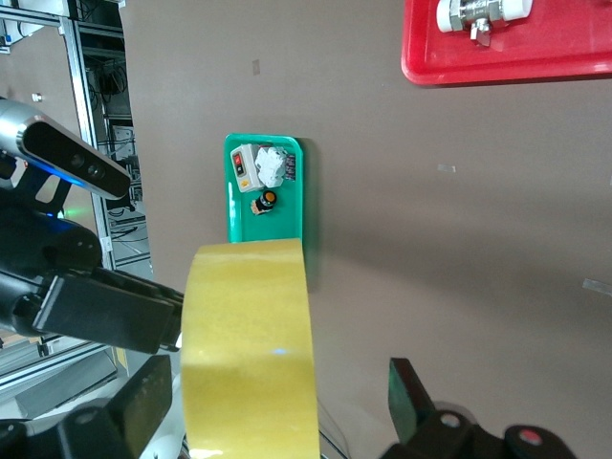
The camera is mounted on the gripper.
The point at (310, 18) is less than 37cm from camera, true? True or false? False.
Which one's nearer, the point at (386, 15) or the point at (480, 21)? The point at (480, 21) is closer.
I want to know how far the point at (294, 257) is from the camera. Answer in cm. Looks like 20.9cm.
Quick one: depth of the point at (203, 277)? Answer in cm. Around 19.5cm.
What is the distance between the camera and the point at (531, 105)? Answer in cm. 46.2cm or so.
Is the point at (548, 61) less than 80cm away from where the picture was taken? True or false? True.
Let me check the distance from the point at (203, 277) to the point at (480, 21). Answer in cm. I get 46.4cm.
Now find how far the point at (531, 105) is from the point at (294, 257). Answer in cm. About 42.2cm apart.
